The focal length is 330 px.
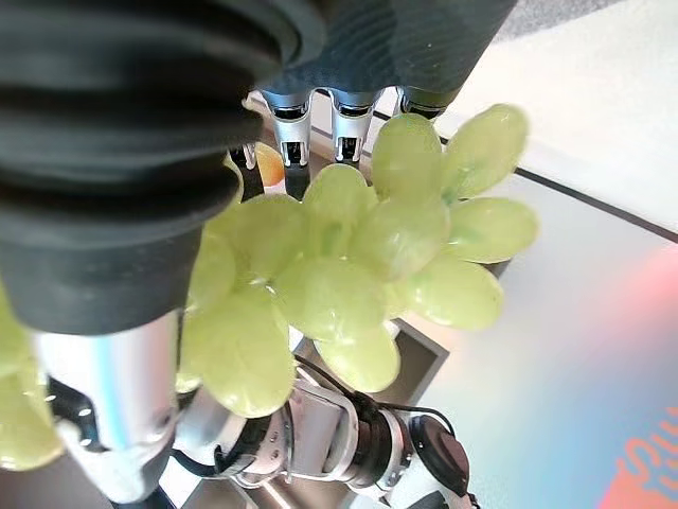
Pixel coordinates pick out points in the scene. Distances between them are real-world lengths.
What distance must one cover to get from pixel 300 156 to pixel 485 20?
5.08 inches

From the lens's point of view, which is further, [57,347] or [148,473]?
[148,473]

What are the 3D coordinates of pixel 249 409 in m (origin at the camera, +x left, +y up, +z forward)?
(0.021, -0.039, 0.094)

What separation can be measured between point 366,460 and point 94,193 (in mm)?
298

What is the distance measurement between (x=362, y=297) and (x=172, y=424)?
62mm

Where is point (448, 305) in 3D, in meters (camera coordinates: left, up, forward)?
(-0.039, -0.011, 0.105)

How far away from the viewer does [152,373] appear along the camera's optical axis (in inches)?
2.93

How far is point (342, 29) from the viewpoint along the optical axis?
75mm

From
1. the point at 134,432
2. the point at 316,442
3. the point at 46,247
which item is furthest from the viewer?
the point at 316,442

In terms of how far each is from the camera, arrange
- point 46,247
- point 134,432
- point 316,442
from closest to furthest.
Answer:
point 46,247 < point 134,432 < point 316,442

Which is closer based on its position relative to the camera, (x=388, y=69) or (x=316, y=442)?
(x=388, y=69)

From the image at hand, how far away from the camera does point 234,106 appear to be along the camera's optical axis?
0.169 ft

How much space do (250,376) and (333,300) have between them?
3.1cm

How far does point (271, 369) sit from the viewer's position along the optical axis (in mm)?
93

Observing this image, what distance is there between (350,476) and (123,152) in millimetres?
311

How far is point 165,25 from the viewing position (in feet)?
0.129

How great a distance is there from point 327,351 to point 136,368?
1.83 inches

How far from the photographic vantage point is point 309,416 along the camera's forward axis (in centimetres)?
26.2

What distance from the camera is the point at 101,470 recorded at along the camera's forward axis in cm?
8.8

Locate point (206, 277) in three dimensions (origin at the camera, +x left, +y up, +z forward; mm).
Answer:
(28, -1, 81)

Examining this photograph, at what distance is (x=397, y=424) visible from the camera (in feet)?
0.982

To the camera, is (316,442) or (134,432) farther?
(316,442)

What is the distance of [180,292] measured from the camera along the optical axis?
6.7 cm
